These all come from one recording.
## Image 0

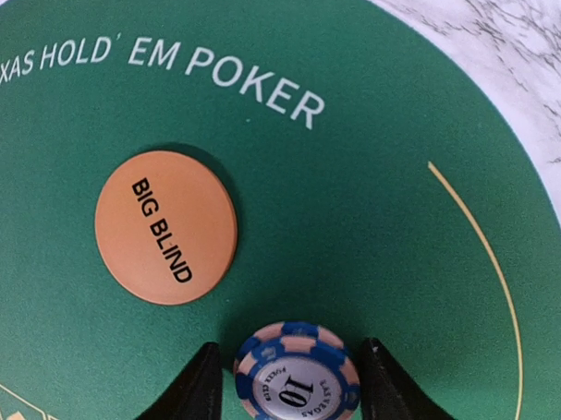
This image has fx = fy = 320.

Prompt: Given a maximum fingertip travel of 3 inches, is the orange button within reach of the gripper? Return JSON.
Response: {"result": true}

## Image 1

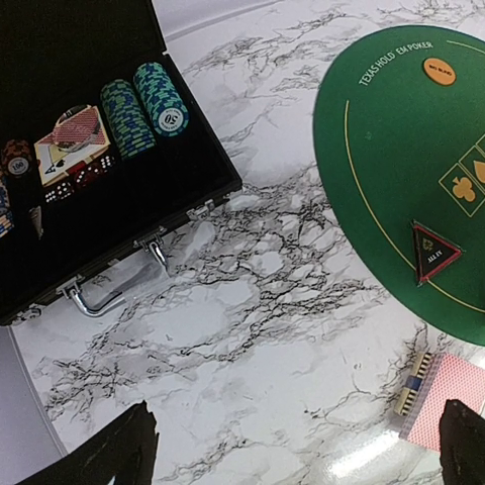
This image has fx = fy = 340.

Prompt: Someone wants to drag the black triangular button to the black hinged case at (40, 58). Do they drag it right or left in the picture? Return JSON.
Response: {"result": "left"}

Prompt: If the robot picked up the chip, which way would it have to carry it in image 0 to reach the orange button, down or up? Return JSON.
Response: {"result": "up"}

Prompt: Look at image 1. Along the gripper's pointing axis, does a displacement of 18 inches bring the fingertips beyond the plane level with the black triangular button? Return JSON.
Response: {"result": true}

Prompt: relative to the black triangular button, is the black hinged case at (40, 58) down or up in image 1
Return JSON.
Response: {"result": "up"}

